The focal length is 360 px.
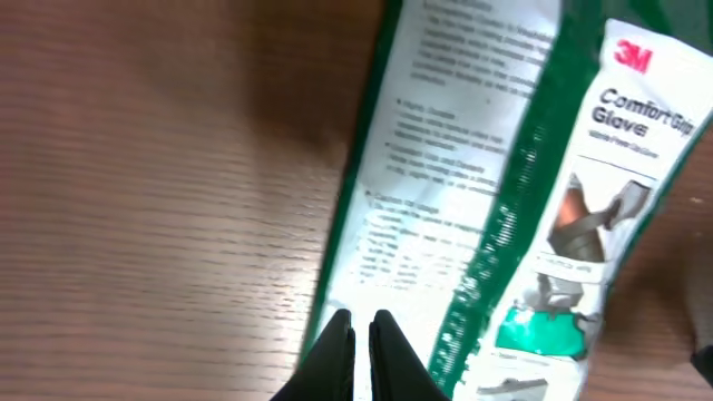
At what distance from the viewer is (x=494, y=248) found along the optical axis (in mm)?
148

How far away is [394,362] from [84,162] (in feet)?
0.41

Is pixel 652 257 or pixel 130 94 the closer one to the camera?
pixel 130 94

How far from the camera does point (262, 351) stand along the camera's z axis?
156mm

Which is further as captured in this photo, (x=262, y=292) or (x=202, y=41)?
(x=262, y=292)

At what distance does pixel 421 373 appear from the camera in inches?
2.44

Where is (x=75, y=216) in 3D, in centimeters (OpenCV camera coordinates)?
(-10.3, 0.6, 13.0)

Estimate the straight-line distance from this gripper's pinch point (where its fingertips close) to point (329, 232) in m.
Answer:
0.05

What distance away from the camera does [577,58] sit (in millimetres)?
129

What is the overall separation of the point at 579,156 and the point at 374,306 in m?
0.10

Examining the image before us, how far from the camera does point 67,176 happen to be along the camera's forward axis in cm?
12.6

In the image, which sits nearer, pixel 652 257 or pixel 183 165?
pixel 183 165

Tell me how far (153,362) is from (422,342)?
0.12 metres

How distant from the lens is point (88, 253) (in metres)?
0.14

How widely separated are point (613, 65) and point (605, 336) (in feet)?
0.42

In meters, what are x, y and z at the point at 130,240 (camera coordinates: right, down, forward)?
(-0.086, 0.015, 0.135)

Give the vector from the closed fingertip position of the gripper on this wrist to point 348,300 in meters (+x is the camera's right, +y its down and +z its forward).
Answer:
(-0.004, 0.008, 0.057)

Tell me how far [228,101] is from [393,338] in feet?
0.31

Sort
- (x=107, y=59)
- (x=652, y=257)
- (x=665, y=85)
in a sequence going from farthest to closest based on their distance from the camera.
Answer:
(x=652, y=257) > (x=665, y=85) > (x=107, y=59)

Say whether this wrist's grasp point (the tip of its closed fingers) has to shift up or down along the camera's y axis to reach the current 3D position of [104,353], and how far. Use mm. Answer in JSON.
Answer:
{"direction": "down", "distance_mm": 29}

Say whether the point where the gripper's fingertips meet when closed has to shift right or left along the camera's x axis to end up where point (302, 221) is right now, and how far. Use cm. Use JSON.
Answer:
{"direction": "left", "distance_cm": 2.1}

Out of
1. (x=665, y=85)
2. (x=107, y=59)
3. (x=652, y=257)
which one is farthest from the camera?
(x=652, y=257)

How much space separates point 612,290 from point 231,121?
0.18m

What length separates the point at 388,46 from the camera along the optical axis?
4.93 inches

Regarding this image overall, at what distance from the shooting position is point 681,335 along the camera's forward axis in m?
0.18

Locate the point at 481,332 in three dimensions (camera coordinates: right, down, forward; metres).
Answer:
(0.054, 0.058, 0.158)

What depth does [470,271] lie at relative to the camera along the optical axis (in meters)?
0.15
